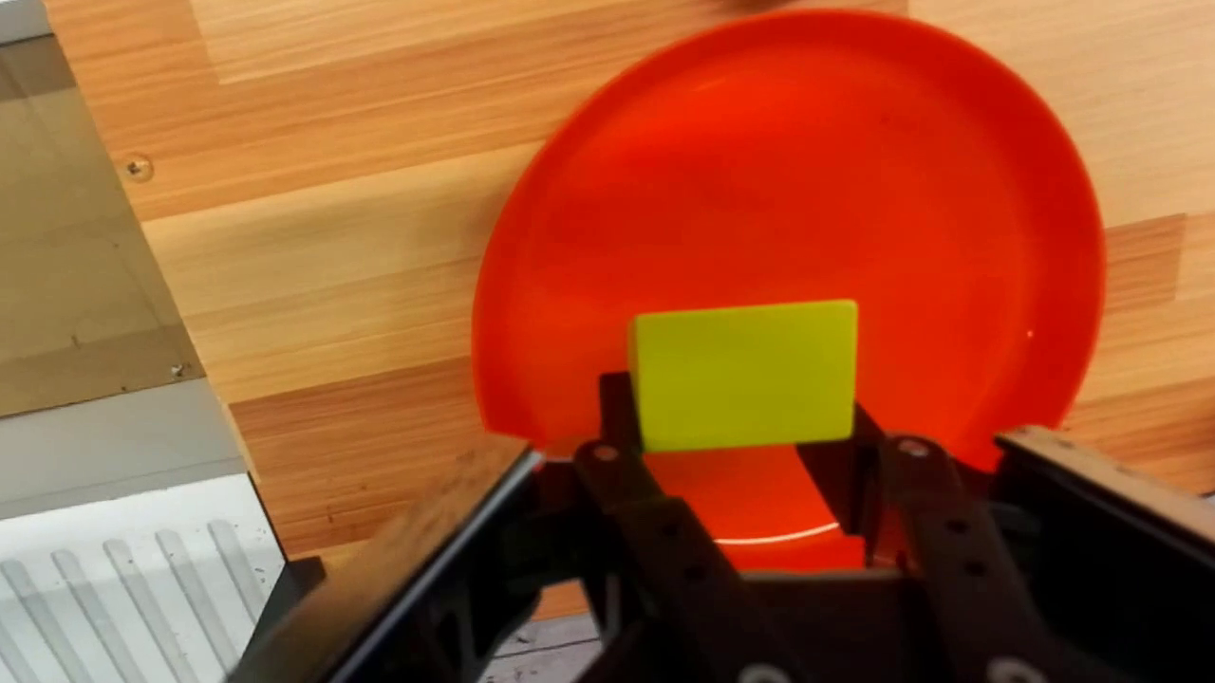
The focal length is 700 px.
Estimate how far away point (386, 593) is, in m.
0.090
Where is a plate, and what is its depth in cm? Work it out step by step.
Location: (950, 211)
Opposite edges: (499, 218), (1103, 249)
Apparent span = √((1103 - 499)² + (249 - 218)²) = 605 px
Physical span ≈ 17.2 cm
Distance = focal length · physical span / apparent span = 700 · 17.2 / 605 = 19.9 cm
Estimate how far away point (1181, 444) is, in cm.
24.8
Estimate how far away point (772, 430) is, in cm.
14.1
